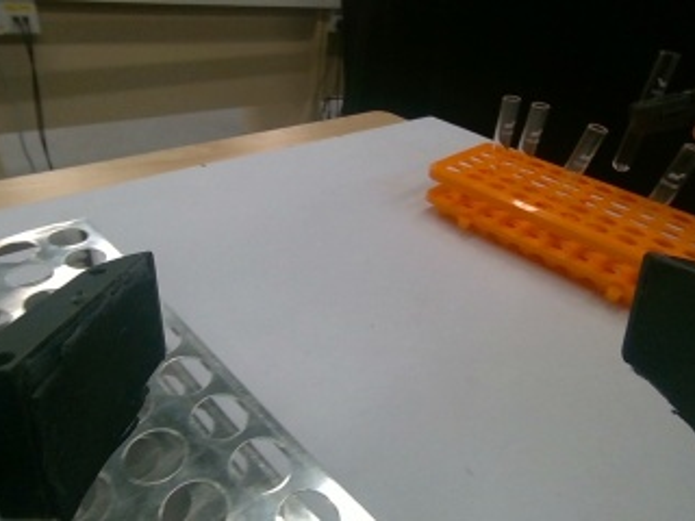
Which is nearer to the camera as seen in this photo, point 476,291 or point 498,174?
point 476,291

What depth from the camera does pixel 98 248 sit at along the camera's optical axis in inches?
9.20

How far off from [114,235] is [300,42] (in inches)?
64.84

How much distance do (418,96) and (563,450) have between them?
142.2cm

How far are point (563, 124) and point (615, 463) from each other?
1.07 m

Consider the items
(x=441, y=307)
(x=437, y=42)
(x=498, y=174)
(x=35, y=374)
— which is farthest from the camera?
(x=437, y=42)

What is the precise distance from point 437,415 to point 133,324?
0.22 m

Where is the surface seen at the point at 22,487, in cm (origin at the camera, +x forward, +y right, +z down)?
(5.9, -4.1, 2.9)

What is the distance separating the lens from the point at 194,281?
1.107 feet

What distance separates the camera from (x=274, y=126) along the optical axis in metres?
1.91

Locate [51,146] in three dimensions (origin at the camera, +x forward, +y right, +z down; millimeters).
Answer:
(1452, -925, -356)

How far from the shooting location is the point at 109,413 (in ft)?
0.24

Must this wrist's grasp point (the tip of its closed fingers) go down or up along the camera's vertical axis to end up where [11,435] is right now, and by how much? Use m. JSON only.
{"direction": "down", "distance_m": 0.019}

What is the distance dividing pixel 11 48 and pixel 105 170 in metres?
1.08

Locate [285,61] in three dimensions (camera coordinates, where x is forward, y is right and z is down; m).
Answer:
(1.807, -0.238, -0.764)

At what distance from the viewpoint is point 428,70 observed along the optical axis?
147.9 cm

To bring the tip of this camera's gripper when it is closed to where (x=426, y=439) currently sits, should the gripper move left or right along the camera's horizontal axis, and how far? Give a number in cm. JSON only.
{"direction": "right", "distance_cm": 3.4}

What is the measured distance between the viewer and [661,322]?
0.09m

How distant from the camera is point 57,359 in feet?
0.20

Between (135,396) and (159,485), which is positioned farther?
(159,485)

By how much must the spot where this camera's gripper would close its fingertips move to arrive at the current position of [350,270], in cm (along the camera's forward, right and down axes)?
(26.2, -0.6, 0.6)

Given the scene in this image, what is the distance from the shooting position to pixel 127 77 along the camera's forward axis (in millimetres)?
1473

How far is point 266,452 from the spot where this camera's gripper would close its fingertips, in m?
0.08

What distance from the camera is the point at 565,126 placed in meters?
1.15

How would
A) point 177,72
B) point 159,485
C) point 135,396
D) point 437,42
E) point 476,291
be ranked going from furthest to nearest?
point 177,72 > point 437,42 > point 476,291 > point 159,485 > point 135,396

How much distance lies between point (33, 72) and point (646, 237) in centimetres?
154.6

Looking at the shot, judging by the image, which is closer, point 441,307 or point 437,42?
point 441,307
